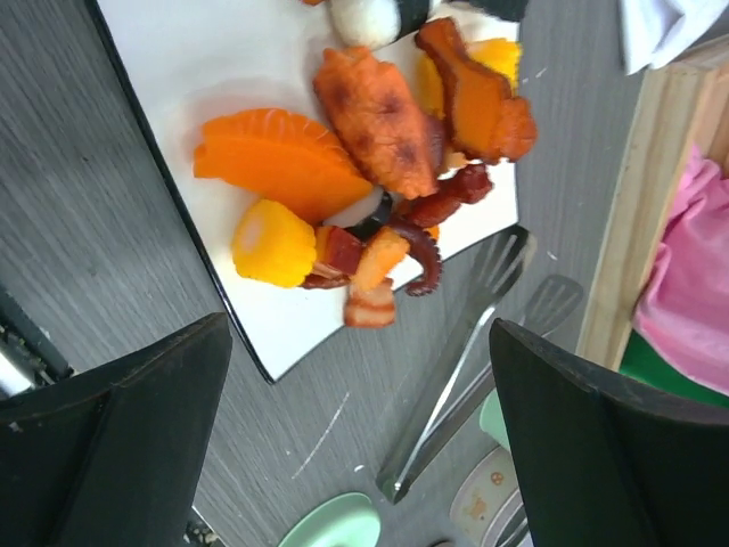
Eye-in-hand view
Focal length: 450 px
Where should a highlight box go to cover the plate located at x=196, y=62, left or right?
left
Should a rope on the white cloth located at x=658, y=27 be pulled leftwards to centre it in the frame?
yes
